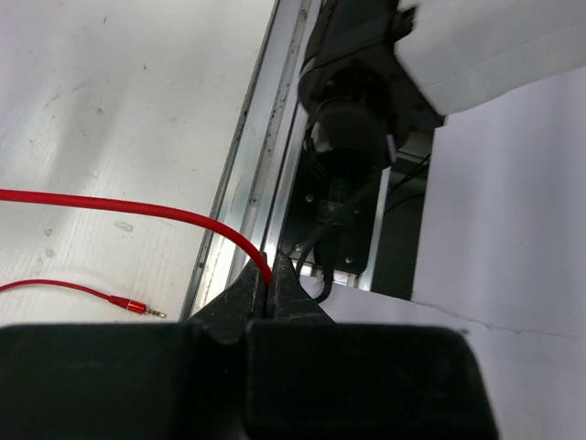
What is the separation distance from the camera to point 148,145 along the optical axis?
0.916 ft

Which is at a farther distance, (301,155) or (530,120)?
(530,120)

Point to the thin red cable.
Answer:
(137, 206)

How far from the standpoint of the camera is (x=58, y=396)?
0.031m

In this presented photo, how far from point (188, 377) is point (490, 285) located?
1.058ft

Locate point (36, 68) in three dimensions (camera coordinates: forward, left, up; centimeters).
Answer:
(27.9, 19.6, 12.2)

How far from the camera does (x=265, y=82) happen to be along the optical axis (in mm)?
313

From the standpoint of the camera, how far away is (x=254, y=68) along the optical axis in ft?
1.010

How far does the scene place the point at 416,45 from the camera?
144mm

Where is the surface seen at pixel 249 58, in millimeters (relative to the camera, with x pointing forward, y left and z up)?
(309, 32, 143)

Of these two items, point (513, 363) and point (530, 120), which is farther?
point (530, 120)

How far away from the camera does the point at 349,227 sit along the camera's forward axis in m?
0.285

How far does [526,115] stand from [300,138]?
22.7 centimetres

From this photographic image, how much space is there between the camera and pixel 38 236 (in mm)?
253

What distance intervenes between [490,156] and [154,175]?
0.972 feet

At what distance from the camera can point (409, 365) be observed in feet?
0.105

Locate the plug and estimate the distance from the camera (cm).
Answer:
(137,307), 25.1 cm

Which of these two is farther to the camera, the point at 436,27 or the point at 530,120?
the point at 530,120

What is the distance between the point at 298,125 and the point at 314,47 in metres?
0.131
